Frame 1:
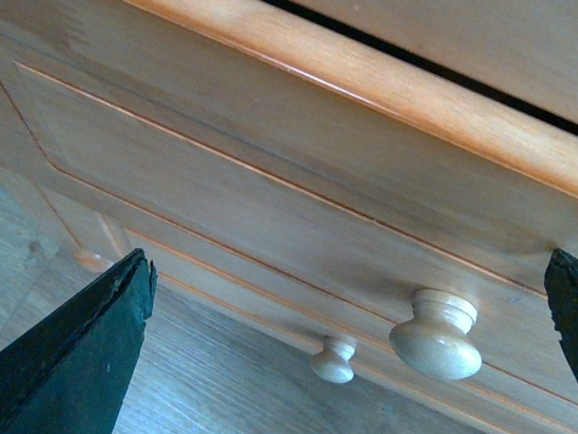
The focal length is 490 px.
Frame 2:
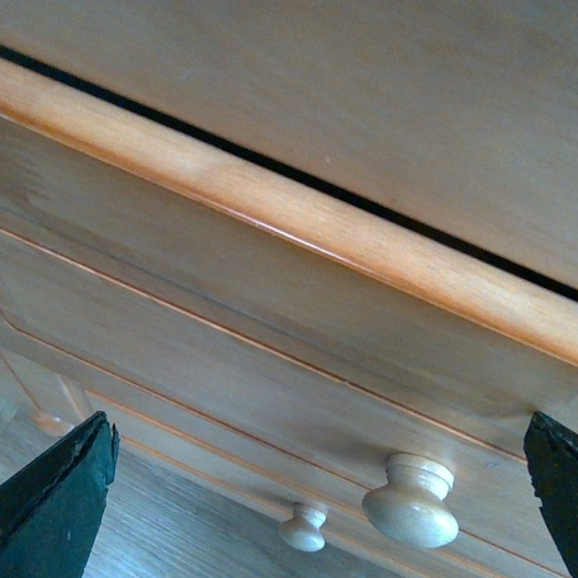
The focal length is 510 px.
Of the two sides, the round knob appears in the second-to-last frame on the right.
